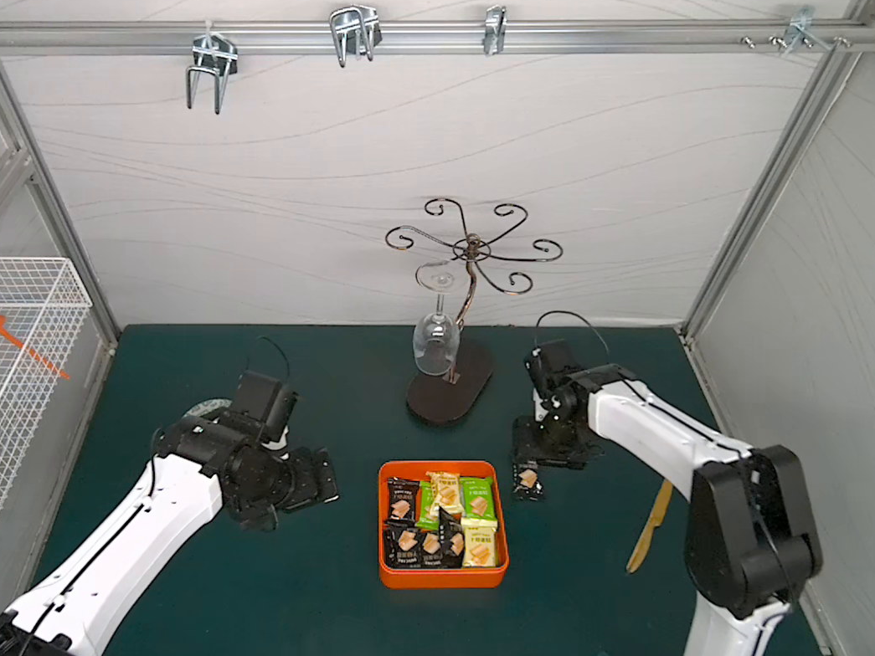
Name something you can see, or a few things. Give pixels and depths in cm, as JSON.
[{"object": "black cookie packet", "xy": [450, 525], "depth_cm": 92.1}, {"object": "green cookie packet", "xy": [476, 494], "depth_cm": 96.7}, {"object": "clear wine glass", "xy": [434, 345], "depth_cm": 94.1}, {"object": "black cookie packet in box", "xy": [403, 543], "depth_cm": 90.6}, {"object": "metal glass holder stand", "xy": [474, 373], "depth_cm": 114.7}]
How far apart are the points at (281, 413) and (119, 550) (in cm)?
23.1
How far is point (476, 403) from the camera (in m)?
1.112
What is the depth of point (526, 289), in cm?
82.4
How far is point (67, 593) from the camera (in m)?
0.442
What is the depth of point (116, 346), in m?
1.238
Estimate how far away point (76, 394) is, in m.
1.170
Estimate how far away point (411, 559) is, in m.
0.895
